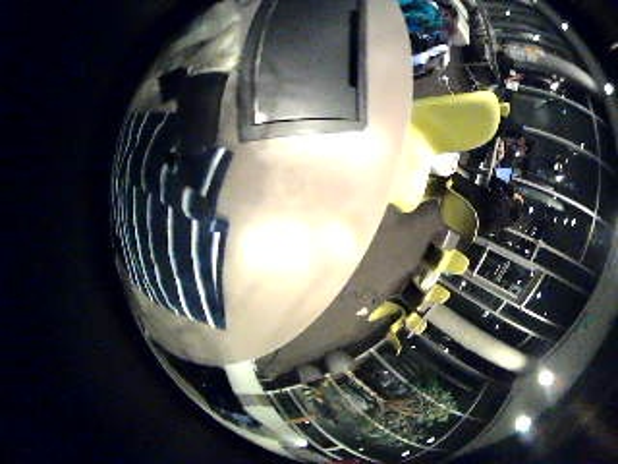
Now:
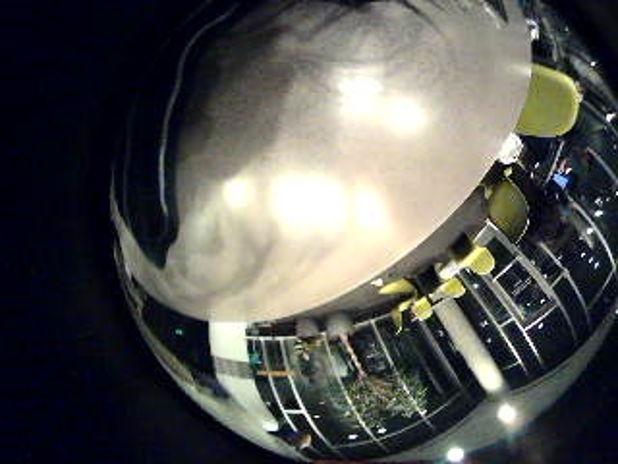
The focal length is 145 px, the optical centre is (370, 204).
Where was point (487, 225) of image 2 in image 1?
[451, 228]
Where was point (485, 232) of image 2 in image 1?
[451, 235]
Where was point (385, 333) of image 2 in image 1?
[390, 358]
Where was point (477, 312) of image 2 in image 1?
[470, 308]
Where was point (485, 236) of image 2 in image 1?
[453, 238]
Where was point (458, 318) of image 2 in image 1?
[455, 319]
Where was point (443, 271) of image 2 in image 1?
[423, 282]
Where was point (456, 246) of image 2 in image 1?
[428, 255]
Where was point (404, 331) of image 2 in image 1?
[406, 349]
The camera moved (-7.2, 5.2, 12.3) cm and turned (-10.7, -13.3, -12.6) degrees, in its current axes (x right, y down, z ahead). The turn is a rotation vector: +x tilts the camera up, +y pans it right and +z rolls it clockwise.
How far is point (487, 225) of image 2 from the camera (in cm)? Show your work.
Match in image 1: (451, 228)
Lens distortion: too large to triangulate
Depth ~ 262.4 cm
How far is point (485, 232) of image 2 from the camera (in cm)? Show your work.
Match in image 1: (451, 235)
Lens distortion: too large to triangulate
Depth ~ 264.2 cm
